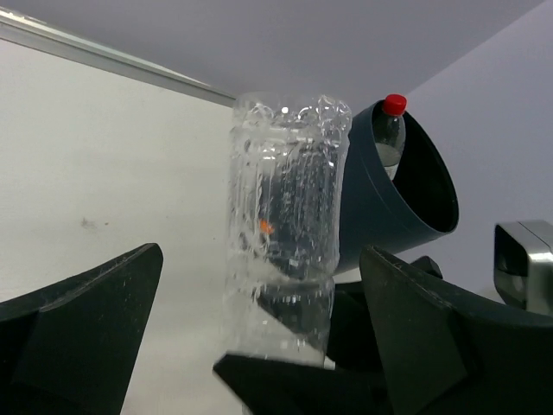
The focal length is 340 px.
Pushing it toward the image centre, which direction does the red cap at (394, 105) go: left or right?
Left
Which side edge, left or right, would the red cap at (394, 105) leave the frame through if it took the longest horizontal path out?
Left
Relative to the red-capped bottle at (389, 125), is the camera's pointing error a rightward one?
No
